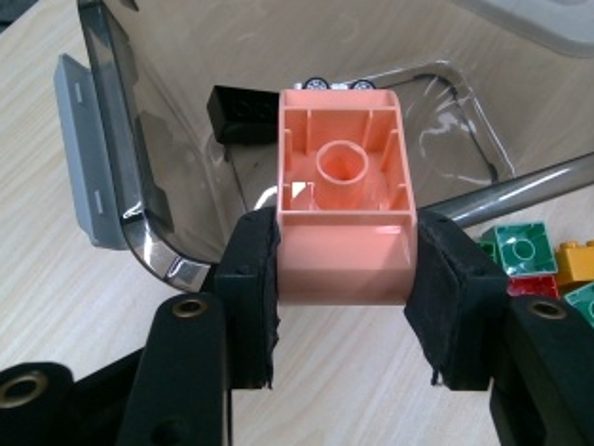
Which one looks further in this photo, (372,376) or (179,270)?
(372,376)

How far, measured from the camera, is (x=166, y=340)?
63mm

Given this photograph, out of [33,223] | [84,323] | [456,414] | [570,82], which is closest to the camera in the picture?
[456,414]

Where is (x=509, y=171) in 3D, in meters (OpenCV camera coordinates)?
(0.146, -0.035, 0.278)

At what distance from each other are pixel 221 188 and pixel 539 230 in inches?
7.98

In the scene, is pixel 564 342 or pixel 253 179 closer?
pixel 564 342

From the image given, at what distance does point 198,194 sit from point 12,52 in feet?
0.73

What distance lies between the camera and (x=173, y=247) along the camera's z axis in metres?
0.14

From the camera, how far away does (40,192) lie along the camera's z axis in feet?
0.93

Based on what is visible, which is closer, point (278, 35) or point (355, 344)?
point (355, 344)

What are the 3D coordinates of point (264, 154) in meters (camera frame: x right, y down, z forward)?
(-0.022, -0.047, 0.282)

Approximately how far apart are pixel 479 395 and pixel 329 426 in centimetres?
8.9

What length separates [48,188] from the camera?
0.28 meters

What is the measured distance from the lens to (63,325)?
256mm

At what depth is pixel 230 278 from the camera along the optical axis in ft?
0.25

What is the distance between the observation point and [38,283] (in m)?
0.27

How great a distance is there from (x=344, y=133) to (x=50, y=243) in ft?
0.76

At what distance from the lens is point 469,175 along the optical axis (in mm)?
278

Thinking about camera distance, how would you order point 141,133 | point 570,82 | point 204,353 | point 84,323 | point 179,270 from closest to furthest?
point 204,353 → point 179,270 → point 141,133 → point 84,323 → point 570,82

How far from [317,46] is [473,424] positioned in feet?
0.91

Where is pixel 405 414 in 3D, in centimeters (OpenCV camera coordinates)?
(6.3, 11.1, 23.6)

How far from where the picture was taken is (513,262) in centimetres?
24.1

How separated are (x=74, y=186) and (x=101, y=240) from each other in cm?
2.6
